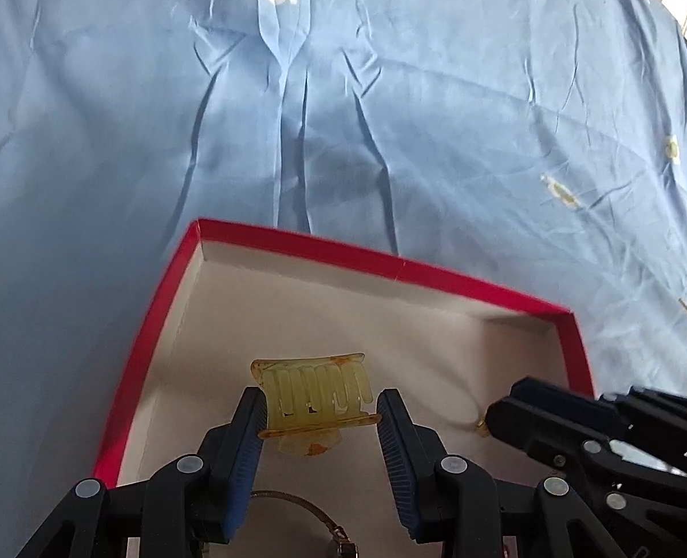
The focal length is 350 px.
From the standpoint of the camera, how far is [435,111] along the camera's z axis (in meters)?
0.29

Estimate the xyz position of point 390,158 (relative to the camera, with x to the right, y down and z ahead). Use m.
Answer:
(0.035, -0.088, 0.247)

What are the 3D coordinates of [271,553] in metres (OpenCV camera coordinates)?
(-0.025, 0.098, 0.097)

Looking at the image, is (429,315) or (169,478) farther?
(429,315)

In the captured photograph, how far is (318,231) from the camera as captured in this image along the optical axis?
0.21m

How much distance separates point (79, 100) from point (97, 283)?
7.57 inches

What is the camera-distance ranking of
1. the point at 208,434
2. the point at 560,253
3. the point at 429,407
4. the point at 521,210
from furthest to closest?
the point at 521,210, the point at 560,253, the point at 429,407, the point at 208,434

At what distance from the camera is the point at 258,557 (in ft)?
0.31

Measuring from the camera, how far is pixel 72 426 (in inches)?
4.09

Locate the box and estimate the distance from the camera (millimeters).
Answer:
(149,333), 114 millimeters

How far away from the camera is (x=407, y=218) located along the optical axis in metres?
0.22

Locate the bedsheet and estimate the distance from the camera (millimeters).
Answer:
(338, 133), 262 millimeters

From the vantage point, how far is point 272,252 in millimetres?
160

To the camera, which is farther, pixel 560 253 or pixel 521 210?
pixel 521 210

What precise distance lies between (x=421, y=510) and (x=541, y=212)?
26.7 cm

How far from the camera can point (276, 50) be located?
0.808 feet

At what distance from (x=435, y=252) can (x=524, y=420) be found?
0.12 m

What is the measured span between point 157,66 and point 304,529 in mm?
326

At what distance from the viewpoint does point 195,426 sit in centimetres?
11.9
